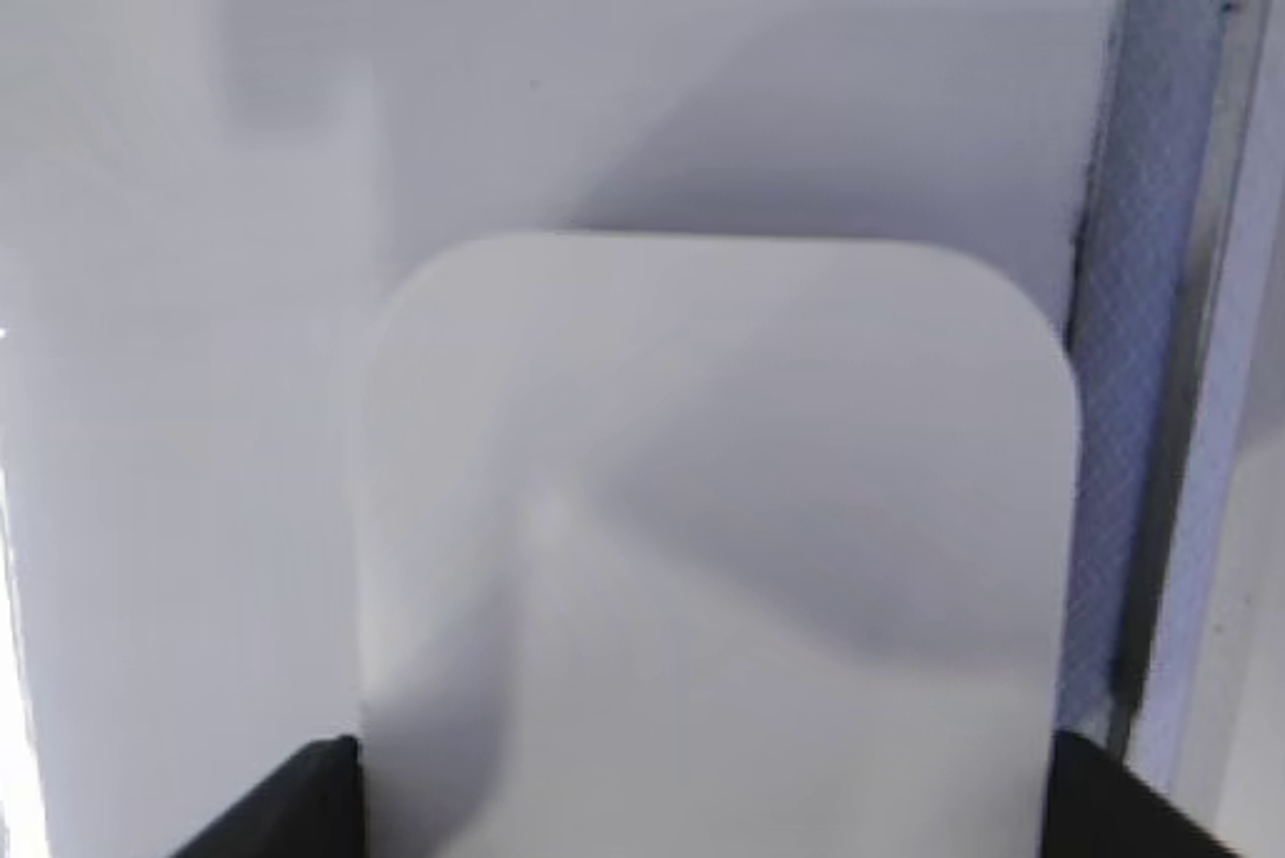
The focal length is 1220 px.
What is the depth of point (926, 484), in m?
0.10
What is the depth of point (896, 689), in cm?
10.5
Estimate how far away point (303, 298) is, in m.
0.12
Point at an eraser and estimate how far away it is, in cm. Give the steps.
Position in the image: (716, 629)
Endpoints: (361, 714), (1051, 723)
Span in pixels = √((1051 - 361)² + (723 - 714)²) = 690 px
Real span ≈ 6.0 cm
Distance from the camera = focal length × real span / span in pixels = 1220 × 6.0 / 690 = 10.6 cm
